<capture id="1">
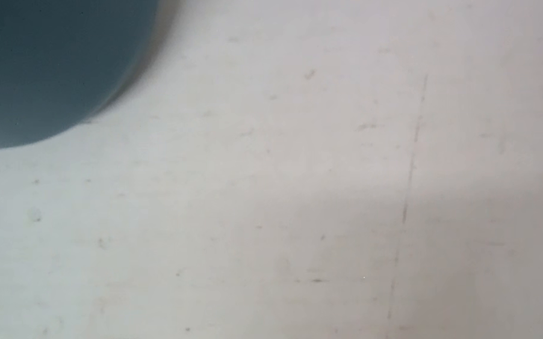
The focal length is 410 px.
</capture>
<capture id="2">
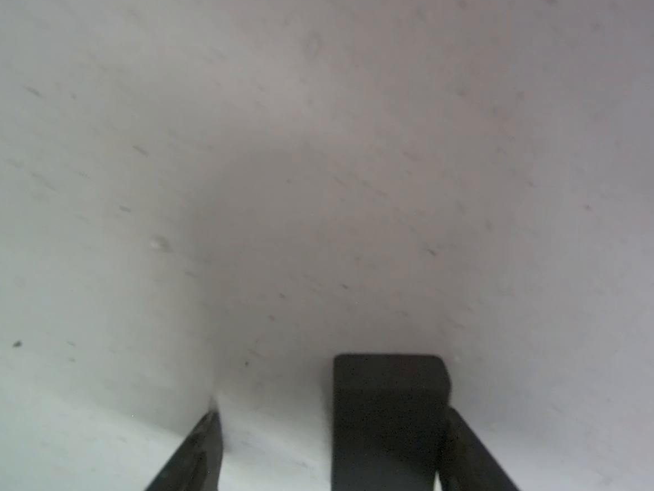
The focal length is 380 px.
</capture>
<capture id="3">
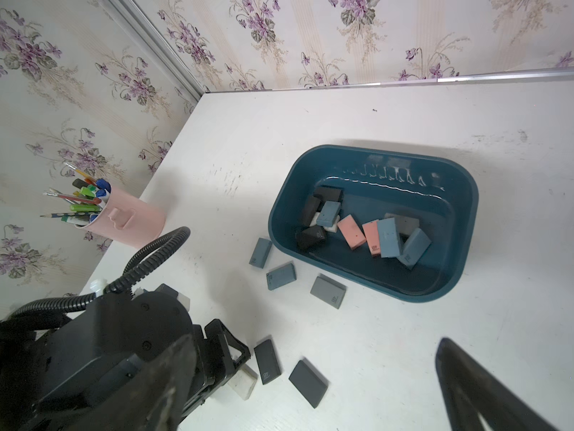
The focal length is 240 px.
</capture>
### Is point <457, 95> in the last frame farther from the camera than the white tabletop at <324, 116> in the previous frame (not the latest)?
yes

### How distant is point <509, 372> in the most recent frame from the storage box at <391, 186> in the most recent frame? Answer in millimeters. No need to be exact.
235 mm

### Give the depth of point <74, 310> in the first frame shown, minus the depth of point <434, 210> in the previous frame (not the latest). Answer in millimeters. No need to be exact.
23 mm

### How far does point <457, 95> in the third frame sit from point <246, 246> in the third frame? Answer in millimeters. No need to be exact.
427 mm

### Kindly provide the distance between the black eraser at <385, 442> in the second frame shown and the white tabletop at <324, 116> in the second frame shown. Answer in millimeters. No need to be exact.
67 mm

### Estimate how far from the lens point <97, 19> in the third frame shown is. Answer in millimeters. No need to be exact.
578 mm

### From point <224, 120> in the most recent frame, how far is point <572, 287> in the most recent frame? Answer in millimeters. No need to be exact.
682 mm

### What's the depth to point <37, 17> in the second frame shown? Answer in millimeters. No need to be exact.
60 mm

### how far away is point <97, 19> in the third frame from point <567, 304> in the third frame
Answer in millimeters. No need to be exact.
930 mm

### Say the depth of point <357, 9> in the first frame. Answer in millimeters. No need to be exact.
94 mm

